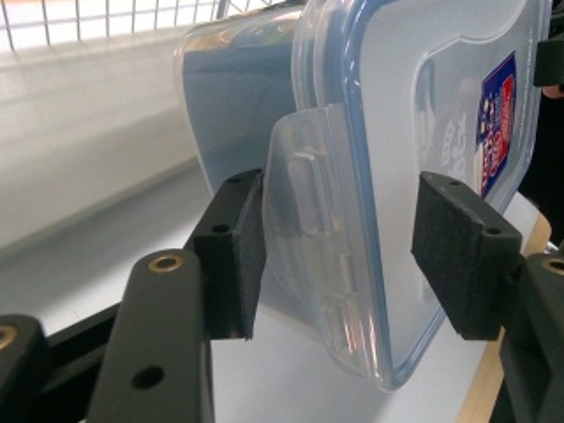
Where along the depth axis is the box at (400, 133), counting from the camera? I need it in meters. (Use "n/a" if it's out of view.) 0.124
